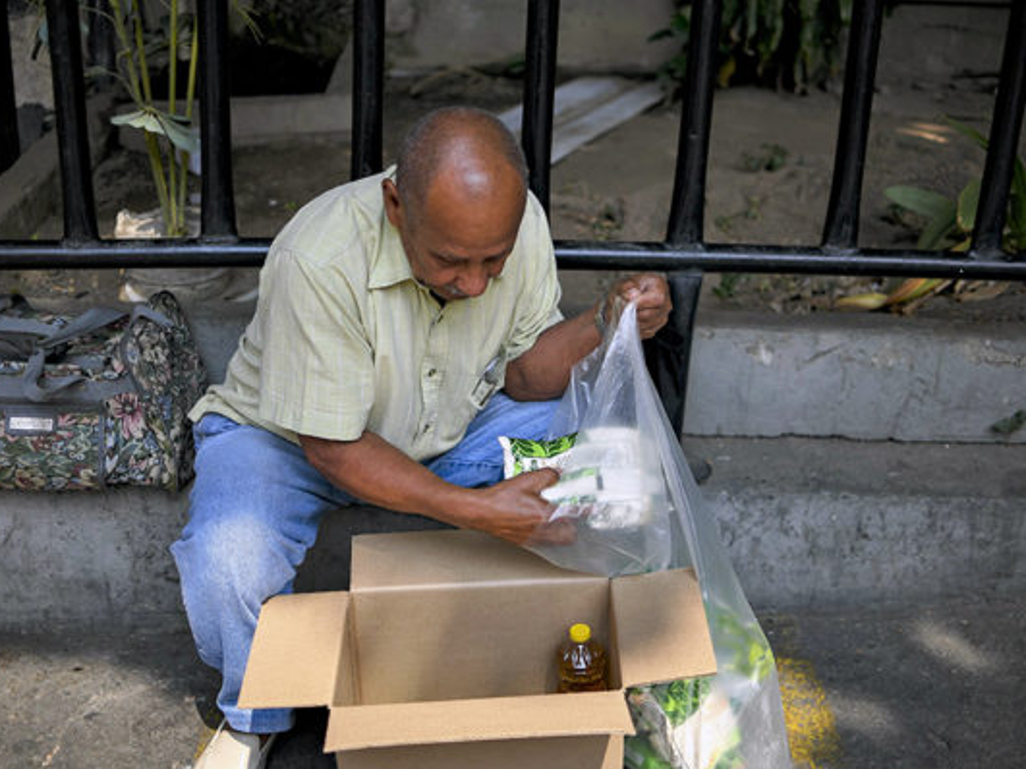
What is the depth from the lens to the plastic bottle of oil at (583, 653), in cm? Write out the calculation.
Edges: (583, 622), (583, 692)
Real size across the view ~ 12.7 cm
Apparent size = 692 - 622 = 70 px
Focal length ~ 1240 px
Distance from the camera = focal length * real size / apparent size = 1240 * 12.7 / 70 = 225.0 cm
